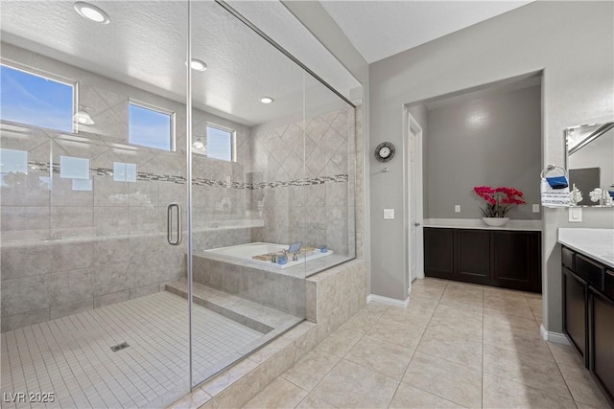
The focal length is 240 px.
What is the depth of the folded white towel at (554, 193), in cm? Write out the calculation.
Edges: (556, 176), (556, 207)
Physical size ≈ 25.6 cm
Apparent size = 207 - 176 = 31 px
Depth = focal length · physical size / apparent size = 240 · 25.6 / 31 = 198.2 cm
